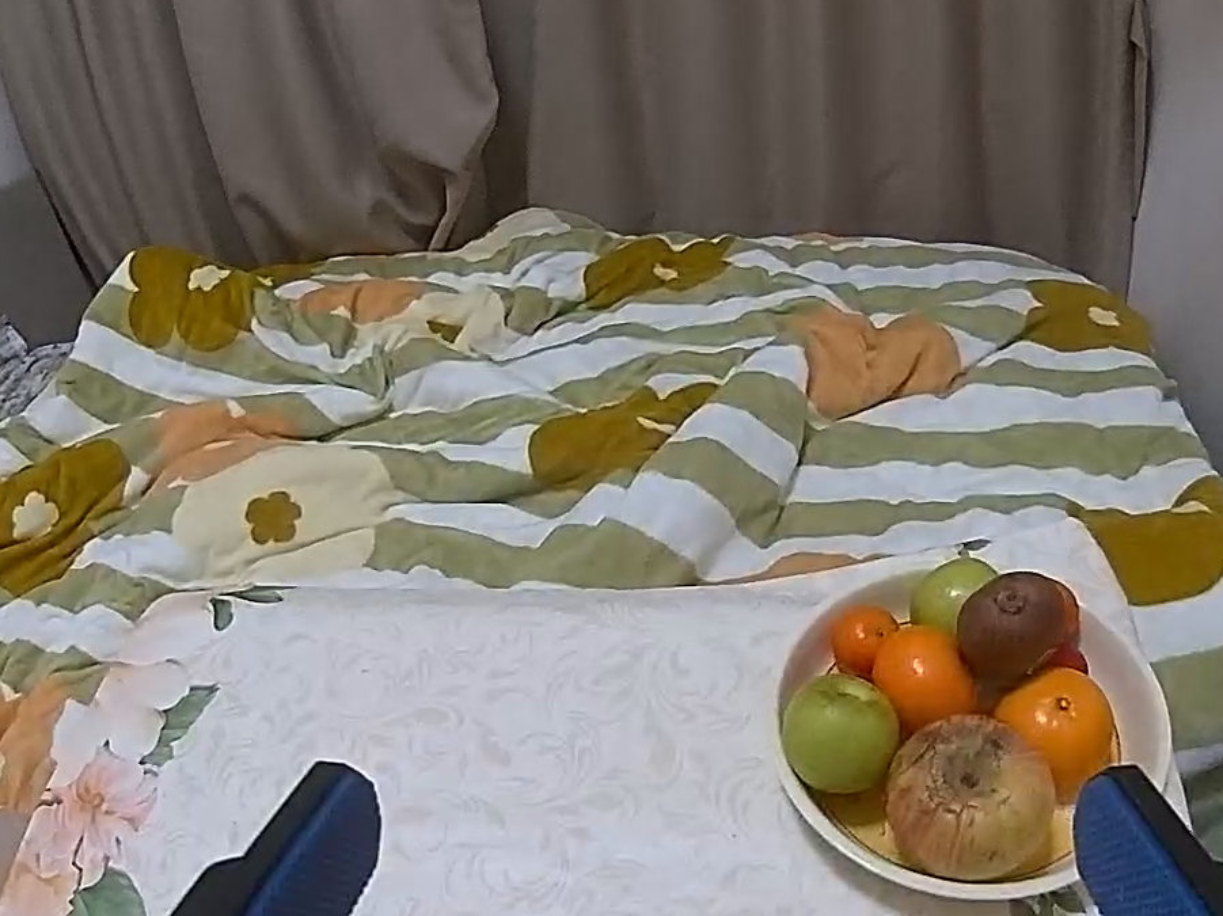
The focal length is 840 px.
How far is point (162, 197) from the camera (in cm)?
129.0
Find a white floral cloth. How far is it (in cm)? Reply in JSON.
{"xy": [611, 890], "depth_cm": 35.6}
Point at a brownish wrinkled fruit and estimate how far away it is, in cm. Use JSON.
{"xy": [971, 798], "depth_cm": 31.1}
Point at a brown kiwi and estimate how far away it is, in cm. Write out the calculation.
Pixel: (1014, 626)
Edge pixels: (970, 665), (1055, 580)
Span in the image = √((1055 - 970)² + (665 - 580)²) = 120 px
Physical span ≈ 5.5 cm
Distance from the camera = focal length × physical span / span in the image = 840 × 5.5 / 120 = 38.5 cm
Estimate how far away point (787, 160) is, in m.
1.376
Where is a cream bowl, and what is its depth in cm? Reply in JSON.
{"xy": [1140, 687], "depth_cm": 38.6}
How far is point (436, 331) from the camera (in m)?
1.122
